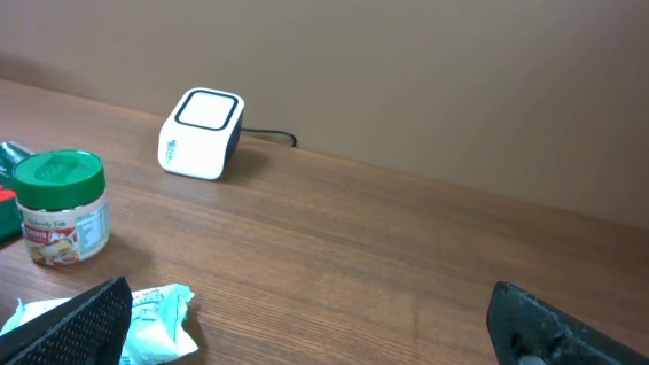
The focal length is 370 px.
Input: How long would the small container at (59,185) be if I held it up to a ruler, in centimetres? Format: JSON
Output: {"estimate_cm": 10.1}
